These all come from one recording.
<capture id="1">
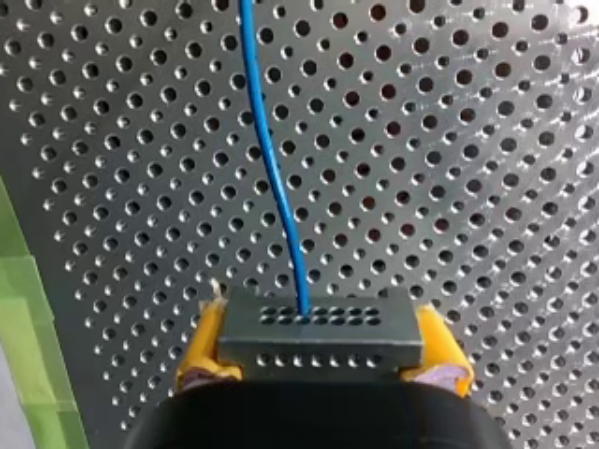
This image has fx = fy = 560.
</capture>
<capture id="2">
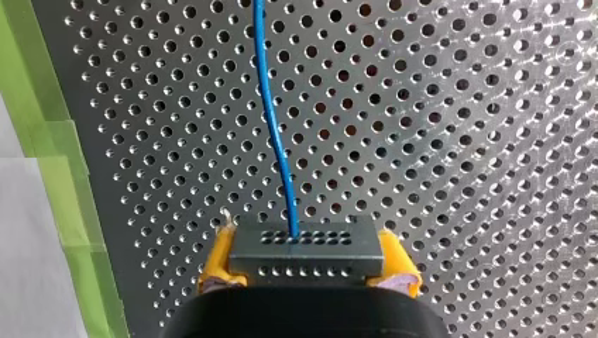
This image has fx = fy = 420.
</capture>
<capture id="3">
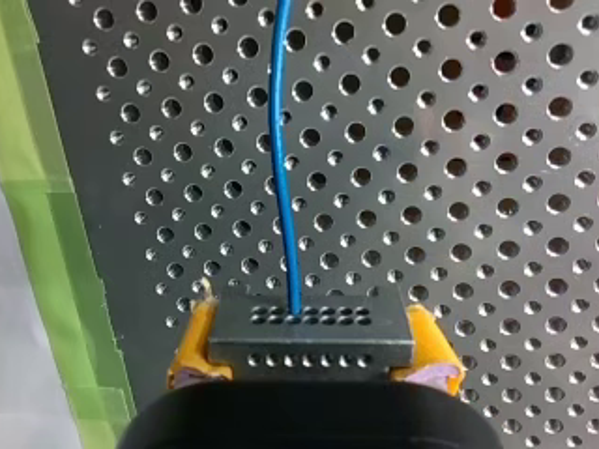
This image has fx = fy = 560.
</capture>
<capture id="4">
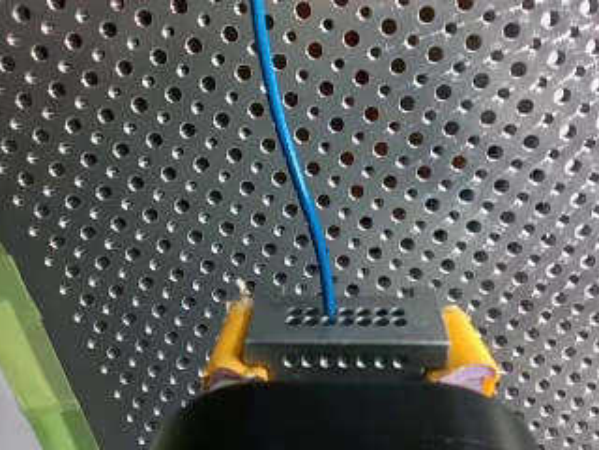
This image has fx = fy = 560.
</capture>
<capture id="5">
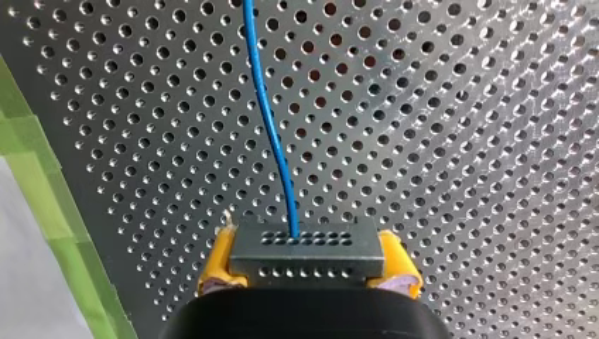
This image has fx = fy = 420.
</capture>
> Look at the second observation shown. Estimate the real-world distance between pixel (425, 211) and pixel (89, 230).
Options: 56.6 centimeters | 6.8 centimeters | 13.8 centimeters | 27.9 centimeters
27.9 centimeters
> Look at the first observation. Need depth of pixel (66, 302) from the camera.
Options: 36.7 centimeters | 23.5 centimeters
36.7 centimeters
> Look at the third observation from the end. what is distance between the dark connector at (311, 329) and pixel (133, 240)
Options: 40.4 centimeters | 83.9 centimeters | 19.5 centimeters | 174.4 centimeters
19.5 centimeters
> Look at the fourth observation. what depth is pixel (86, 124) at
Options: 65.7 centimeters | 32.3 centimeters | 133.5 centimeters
32.3 centimeters
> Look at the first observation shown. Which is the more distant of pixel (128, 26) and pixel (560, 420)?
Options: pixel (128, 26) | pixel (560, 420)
pixel (560, 420)
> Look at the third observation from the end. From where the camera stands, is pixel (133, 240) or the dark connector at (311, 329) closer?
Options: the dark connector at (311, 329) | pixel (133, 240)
the dark connector at (311, 329)
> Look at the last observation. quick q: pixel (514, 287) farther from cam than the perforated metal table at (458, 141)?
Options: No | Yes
Yes
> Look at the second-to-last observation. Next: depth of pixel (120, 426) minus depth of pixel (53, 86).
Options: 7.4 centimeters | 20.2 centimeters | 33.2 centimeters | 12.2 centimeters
7.4 centimeters
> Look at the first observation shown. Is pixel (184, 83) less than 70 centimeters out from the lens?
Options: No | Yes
Yes
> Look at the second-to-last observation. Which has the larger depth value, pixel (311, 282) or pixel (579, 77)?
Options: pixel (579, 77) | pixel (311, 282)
pixel (311, 282)
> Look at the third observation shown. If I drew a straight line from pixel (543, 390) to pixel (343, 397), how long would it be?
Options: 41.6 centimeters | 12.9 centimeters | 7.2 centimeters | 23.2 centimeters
23.2 centimeters
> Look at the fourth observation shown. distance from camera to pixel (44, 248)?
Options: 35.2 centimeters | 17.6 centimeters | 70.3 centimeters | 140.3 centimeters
35.2 centimeters
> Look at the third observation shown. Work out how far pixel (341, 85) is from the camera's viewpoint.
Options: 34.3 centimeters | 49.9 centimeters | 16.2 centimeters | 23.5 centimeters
23.5 centimeters
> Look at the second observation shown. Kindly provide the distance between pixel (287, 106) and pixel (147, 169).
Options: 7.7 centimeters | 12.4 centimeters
12.4 centimeters
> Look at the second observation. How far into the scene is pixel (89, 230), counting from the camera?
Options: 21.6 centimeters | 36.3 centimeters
36.3 centimeters
